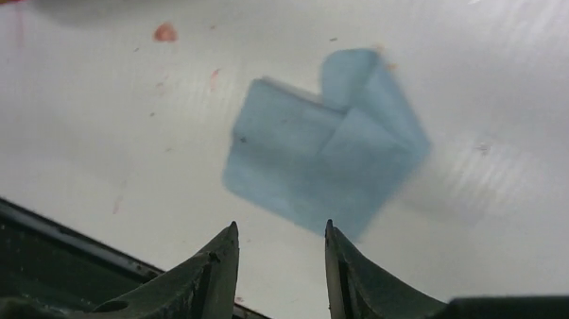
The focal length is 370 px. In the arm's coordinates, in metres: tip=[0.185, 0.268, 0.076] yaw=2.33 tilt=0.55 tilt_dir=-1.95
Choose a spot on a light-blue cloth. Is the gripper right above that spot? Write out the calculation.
Light-blue cloth: at (311, 162)
Spot straight below the gripper: (314, 178)
Offset right in the image ≈ -0.002 m
Offset up in the image ≈ 0.009 m
Image right, in the arm's axes = (cos(yaw), sin(yaw)) = (cos(2.33), sin(2.33)) = (-0.688, 0.725)
Image up, in the arm's axes = (-sin(yaw), cos(yaw)) = (-0.725, -0.688)
Move = offset right * image right + offset up * image up = -0.002 * (-0.688, 0.725) + 0.009 * (-0.725, -0.688) = (-0.005, -0.008) m
New position = tip + move = (0.185, 0.268) + (-0.005, -0.008) = (0.180, 0.260) m
Length of the move = sqrt((-0.005)^2 + (-0.008)^2) = 0.009 m
Lined up (within 0.02 m)? 0.009 < 0.02, so yes
